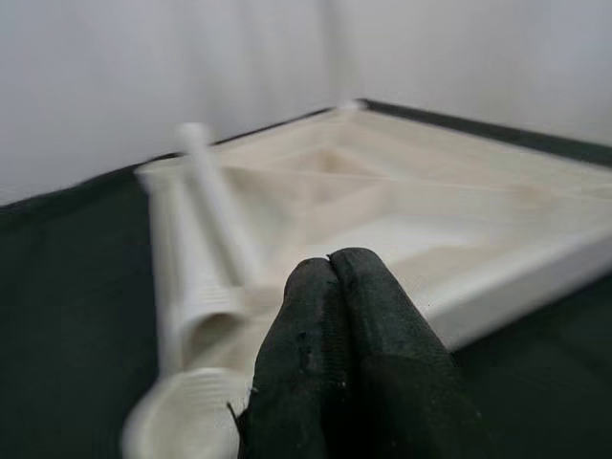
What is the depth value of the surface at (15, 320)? Estimated at 33.9 cm.
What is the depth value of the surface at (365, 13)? Estimated at 77.7 cm.
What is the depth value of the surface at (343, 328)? Estimated at 6.8 cm.
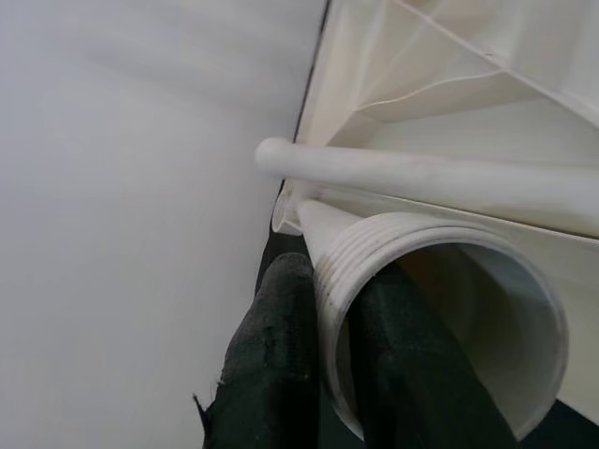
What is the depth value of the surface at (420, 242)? Estimated at 7.2 cm.
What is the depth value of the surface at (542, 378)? Estimated at 7.5 cm.
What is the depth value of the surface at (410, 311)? Estimated at 6.3 cm.
